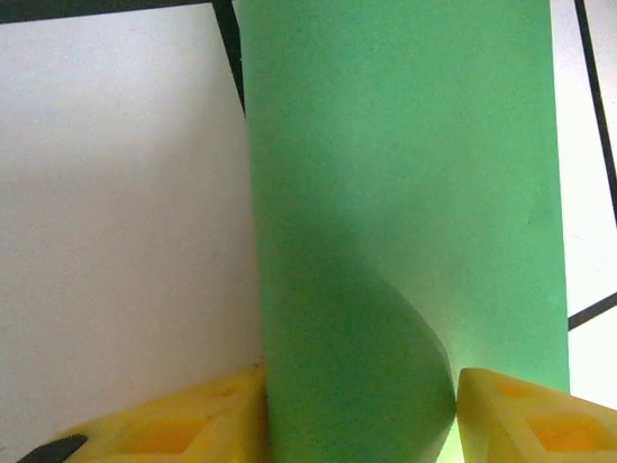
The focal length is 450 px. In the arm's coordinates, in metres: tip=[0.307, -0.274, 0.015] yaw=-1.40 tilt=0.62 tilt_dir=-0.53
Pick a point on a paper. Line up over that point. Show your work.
Paper: at (405, 157)
Going straight down, the gripper lands at: (364, 389)
Offset right in the picture ≈ 0.008 m
Offset up in the picture ≈ 0.049 m
Picture right, in the arm's axes = (cos(yaw), sin(yaw)) = (cos(-1.40), sin(-1.40)) = (0.170, -0.985)
Picture up, in the arm's axes = (-sin(yaw), cos(yaw)) = (0.985, 0.170)
Move = offset right × picture right + offset up × picture up = 0.008 × (0.170, -0.985) + 0.049 × (0.985, 0.170) = (0.050, 0.000) m
New position = tip + move = (0.307, -0.274) + (0.050, 0.000) = (0.357, -0.274) m
Length of the move = √(0.050² + 0.000²) = 0.050 m
Lined up already (within 0.02 m)? 0.050 ≥ 0.02, so no
